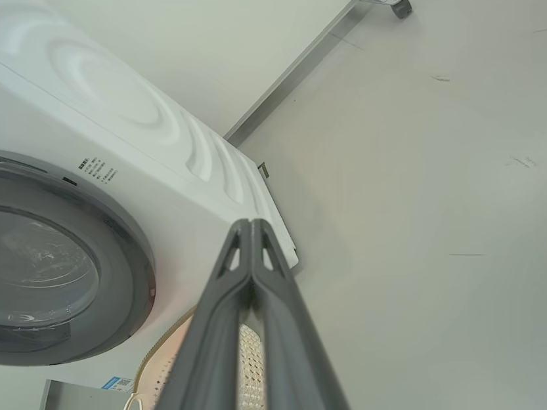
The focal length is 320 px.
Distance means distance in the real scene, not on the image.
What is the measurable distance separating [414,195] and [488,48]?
0.932ft

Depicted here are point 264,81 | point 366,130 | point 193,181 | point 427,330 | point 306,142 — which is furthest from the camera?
point 264,81

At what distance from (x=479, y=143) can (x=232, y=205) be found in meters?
0.405

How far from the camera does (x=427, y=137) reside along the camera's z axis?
1.926 ft

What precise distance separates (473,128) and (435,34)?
0.294 m

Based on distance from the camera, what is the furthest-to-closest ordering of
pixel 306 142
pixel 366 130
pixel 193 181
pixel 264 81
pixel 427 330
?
pixel 264 81
pixel 306 142
pixel 366 130
pixel 193 181
pixel 427 330

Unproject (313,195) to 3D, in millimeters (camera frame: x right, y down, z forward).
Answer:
(89, -21, 744)

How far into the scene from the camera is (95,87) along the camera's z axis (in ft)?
1.727

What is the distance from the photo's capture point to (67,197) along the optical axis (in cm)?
40.1

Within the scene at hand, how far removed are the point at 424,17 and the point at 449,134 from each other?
369 millimetres

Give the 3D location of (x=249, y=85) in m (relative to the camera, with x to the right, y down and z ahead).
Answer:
(-0.078, -0.378, 1.036)

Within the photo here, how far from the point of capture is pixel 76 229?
445 mm

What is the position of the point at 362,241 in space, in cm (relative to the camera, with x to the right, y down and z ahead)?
(15.5, 6.6, 58.2)

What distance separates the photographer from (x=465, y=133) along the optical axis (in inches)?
21.07

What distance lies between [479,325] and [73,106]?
595mm

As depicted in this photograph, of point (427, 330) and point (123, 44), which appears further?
point (123, 44)

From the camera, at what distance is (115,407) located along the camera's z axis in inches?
33.54

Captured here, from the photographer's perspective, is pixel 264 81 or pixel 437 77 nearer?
pixel 437 77

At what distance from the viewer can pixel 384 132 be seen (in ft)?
2.227

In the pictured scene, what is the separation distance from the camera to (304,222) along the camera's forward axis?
2.365 ft

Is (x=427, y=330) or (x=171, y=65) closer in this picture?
(x=427, y=330)

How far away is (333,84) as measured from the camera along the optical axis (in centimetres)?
92.5

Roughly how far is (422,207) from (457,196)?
50 millimetres
